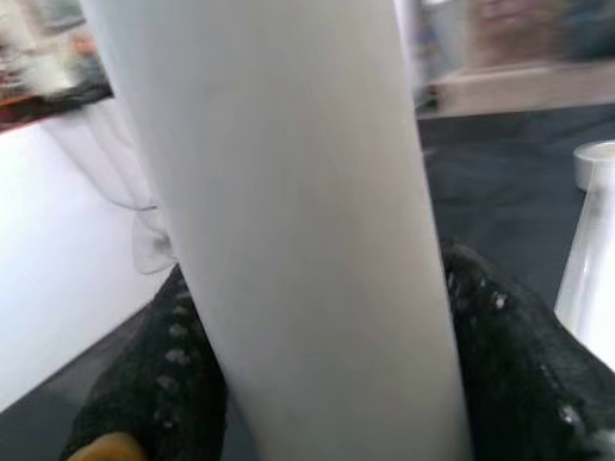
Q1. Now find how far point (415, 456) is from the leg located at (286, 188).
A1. about 41 mm

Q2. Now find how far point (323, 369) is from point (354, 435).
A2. about 11 mm

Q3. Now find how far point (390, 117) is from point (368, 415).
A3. about 38 mm

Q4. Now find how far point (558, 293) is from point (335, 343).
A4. about 326 mm

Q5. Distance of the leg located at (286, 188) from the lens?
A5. about 56 mm

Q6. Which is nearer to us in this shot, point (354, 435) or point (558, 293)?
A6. point (354, 435)

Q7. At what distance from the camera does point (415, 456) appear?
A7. about 67 mm

